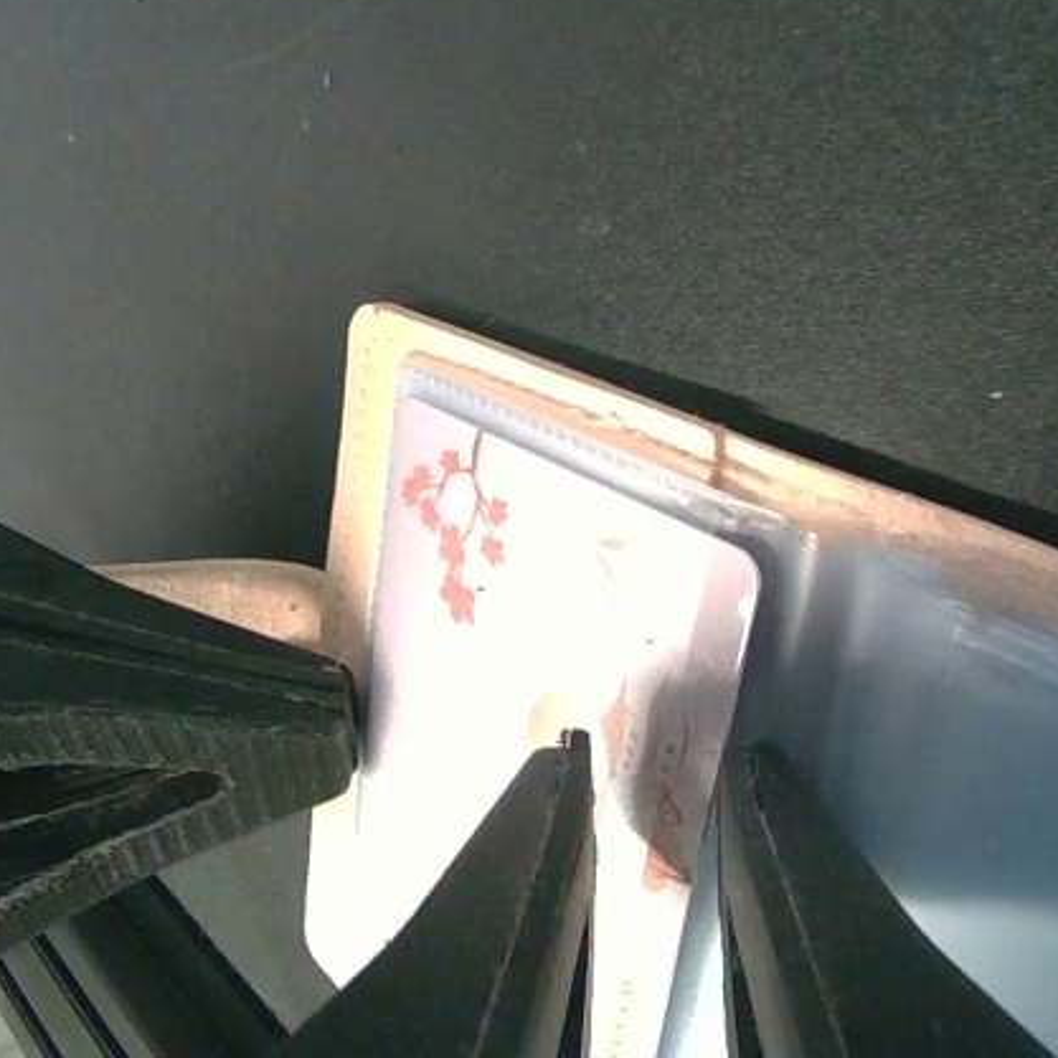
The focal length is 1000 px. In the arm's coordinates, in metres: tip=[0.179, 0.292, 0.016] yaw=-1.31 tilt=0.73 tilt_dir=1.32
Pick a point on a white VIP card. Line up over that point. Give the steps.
White VIP card: at (539, 607)
Spot straight below the gripper: (687, 778)
Error right in the image ~ -0.020 m
Error up in the image ~ 0.014 m
Image right, in the arm's axes = (cos(yaw), sin(yaw)) = (cos(-1.31), sin(-1.31)) = (0.258, -0.966)
Image up, in the arm's axes = (-sin(yaw), cos(yaw)) = (0.966, 0.258)
Move = error right * image right + error up * image up = -0.020 * (0.258, -0.966) + 0.014 * (0.966, 0.258) = (0.008, 0.023) m
New position = tip + move = (0.179, 0.292) + (0.008, 0.023) = (0.187, 0.315) m
Length of the move = sqrt(0.008**2 + 0.023**2) = 0.024 m
Already lined up (within 0.02 m)? 0.024 >= 0.02, so no
